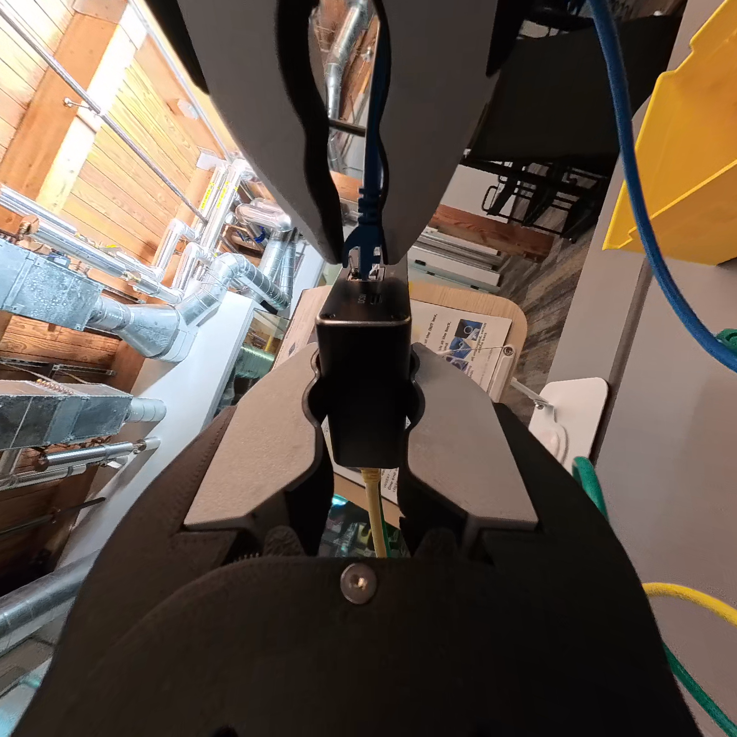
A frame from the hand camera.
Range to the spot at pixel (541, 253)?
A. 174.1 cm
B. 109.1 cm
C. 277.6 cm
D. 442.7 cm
C.
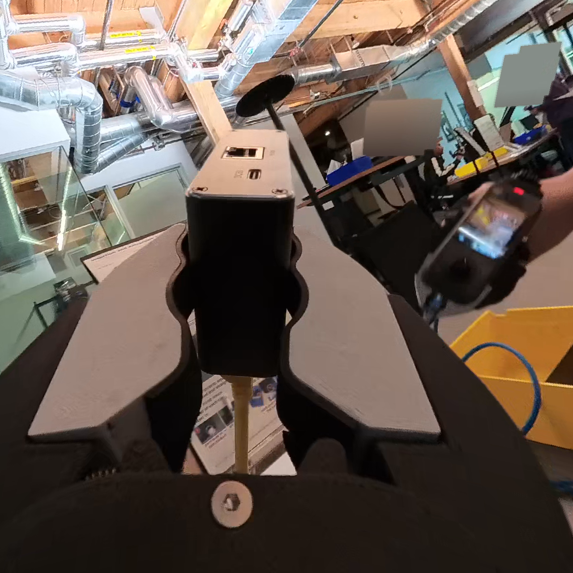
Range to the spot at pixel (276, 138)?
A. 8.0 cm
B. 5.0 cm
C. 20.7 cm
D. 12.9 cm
D.
